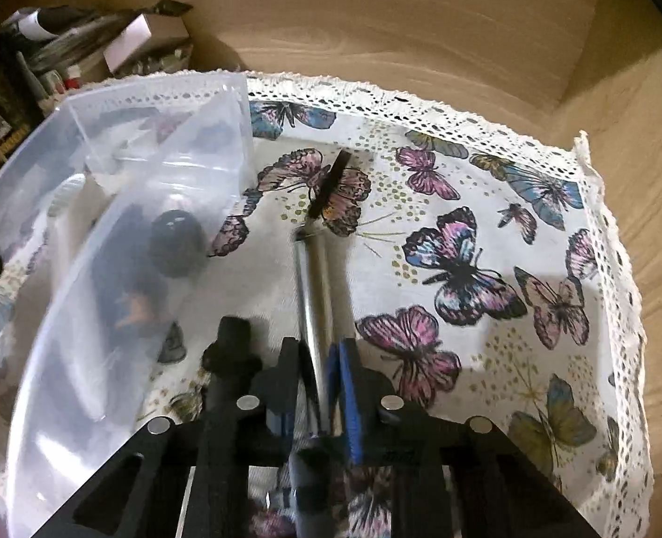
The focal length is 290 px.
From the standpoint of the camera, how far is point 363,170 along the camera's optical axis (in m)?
0.18

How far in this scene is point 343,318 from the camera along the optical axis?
0.14m

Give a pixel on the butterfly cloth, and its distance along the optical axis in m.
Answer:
[488,230], 0.168 m

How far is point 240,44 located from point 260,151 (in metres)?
0.18

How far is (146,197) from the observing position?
0.273ft

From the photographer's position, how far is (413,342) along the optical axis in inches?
5.13

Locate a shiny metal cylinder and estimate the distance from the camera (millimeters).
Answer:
(317, 286), 125 millimeters

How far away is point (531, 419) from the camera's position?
0.11 meters

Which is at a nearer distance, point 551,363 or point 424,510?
point 424,510

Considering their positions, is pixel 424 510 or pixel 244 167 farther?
pixel 244 167

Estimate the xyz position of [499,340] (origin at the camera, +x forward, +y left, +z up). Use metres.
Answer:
(0.132, -0.091, -0.037)

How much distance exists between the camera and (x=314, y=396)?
0.10 m

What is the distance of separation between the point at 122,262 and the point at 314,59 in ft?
0.94

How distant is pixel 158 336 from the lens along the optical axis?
0.380ft

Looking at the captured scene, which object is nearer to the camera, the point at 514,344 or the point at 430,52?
the point at 514,344

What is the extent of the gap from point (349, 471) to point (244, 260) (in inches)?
4.43

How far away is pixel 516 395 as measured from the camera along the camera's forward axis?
117mm

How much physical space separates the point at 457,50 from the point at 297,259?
0.27 meters

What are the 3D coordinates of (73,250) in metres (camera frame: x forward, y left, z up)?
(0.106, 0.133, 0.011)
